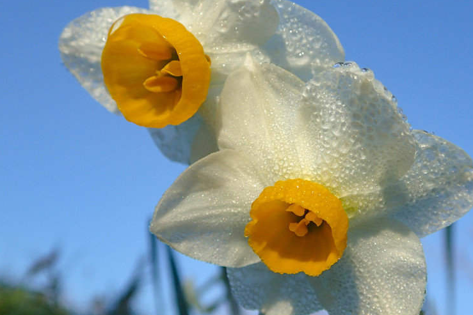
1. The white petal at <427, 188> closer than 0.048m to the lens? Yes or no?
no
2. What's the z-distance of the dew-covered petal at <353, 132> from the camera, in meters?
approximately 0.068m
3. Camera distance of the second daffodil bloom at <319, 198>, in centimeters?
approximately 6.7cm
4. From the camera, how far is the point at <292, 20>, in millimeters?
approximately 77mm
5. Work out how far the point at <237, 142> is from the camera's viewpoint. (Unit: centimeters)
approximately 7.1cm
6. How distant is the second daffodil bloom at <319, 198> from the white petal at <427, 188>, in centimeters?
approximately 1.3cm
